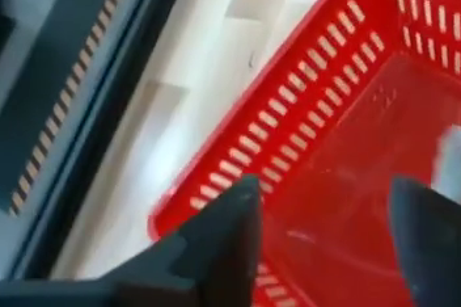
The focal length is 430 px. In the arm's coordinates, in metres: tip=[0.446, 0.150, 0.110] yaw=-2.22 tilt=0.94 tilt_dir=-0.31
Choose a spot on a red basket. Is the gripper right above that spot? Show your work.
Red basket: pixel (410, 57)
Spot straight below the gripper: (400, 259)
Error right in the picture: about 0.020 m
Error up in the picture: about 0.092 m
Picture right, in the arm's axes = (cos(yaw), sin(yaw)) = (cos(-2.22), sin(-2.22)) = (-0.605, -0.797)
Picture up, in the arm's axes = (-sin(yaw), cos(yaw)) = (0.797, -0.605)
Move = error right * picture right + error up * picture up = 0.020 * (-0.605, -0.797) + 0.092 * (0.797, -0.605) = (0.061, -0.072) m
New position = tip + move = (0.446, 0.150) + (0.061, -0.072) = (0.507, 0.078) m
Length of the move = sqrt(0.061^2 + (-0.072)^2) = 0.094 m
Lined up (within 0.02 m)? 0.094 >= 0.02, so no
